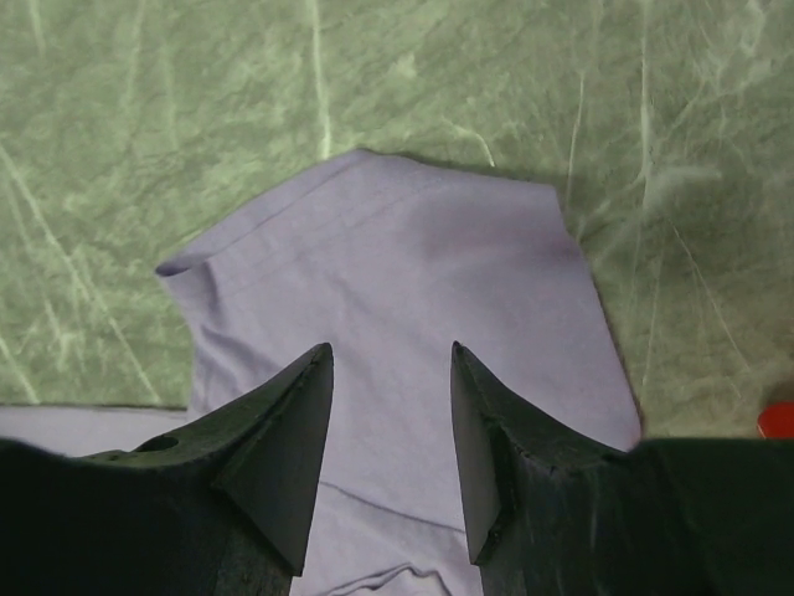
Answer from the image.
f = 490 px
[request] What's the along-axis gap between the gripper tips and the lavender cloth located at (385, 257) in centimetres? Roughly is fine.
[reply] 6 cm
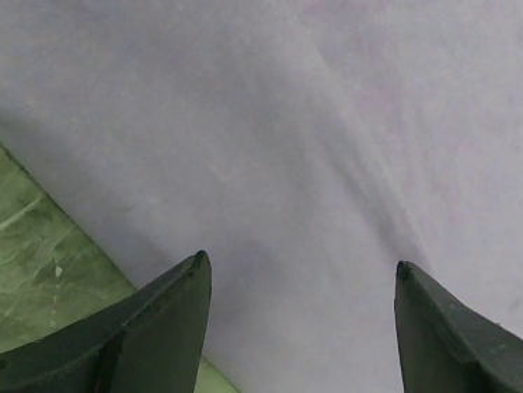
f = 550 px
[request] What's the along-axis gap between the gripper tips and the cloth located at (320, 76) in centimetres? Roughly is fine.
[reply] 10 cm
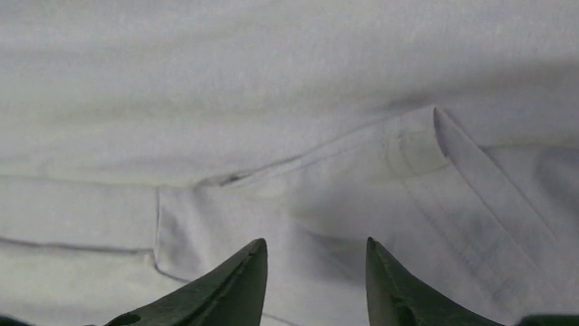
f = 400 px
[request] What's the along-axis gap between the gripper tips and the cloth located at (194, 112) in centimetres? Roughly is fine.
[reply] 6 cm
